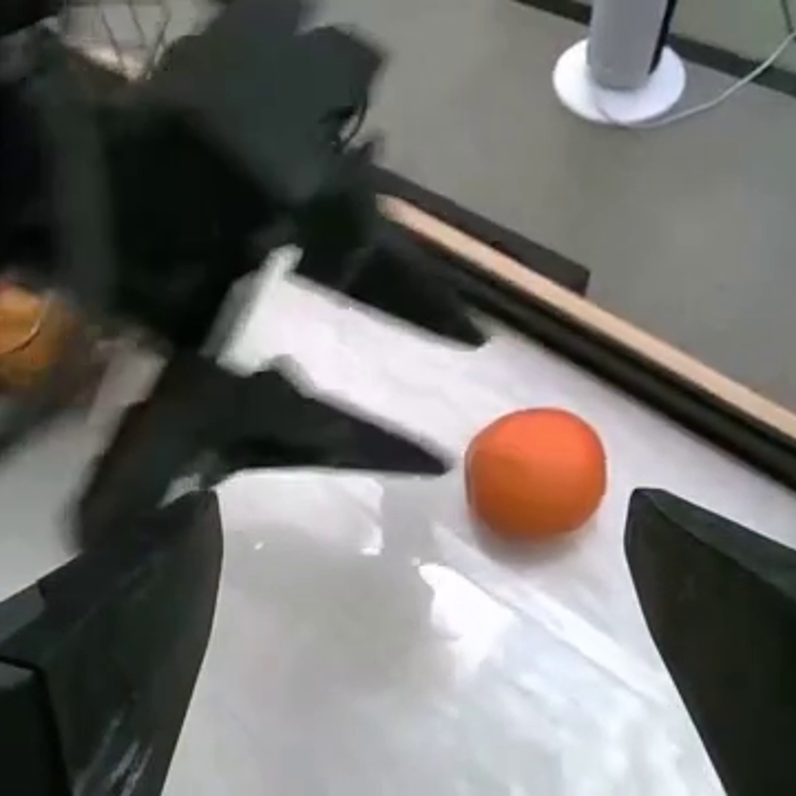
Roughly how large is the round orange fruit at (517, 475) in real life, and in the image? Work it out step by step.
Real span ≈ 7.7 cm
Edge pixels: (465, 475), (606, 475)
Span in pixels = 606 - 465 = 141 px
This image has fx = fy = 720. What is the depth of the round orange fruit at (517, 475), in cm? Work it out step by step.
Distance = focal length * real span / span in pixels = 720 * 7.7 / 141 = 39.3 cm
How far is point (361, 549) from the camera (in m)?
0.438
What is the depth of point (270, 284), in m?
0.535
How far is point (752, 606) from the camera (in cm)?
7.7
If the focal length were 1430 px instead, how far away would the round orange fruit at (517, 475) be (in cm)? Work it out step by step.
Distance = focal length * real span / span in pixels = 1430 * 7.7 / 141 = 78.1 cm
